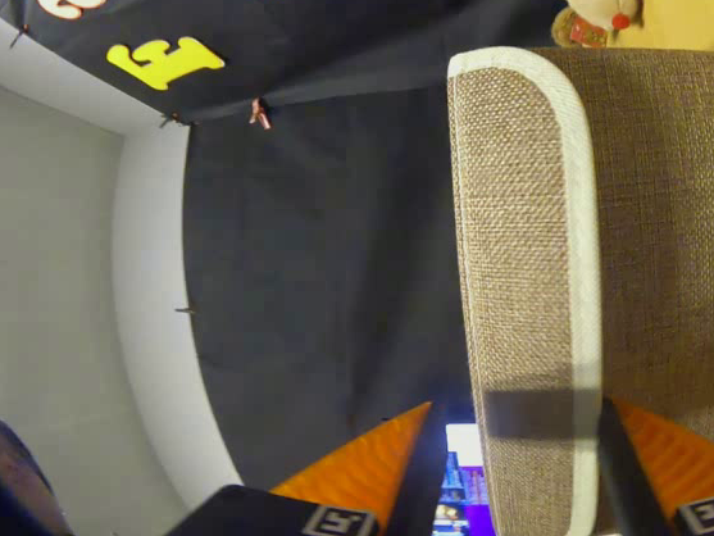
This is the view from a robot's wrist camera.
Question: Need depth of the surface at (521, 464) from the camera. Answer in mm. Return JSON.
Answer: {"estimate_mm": 129}

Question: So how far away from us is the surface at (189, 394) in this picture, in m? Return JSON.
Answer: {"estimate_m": 1.919}

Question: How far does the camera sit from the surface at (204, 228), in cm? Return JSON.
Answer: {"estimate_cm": 165.0}

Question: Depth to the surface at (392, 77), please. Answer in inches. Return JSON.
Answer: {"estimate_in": 43.9}

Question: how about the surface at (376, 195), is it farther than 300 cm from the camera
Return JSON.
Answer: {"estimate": false}

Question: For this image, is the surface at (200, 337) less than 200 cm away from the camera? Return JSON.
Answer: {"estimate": true}

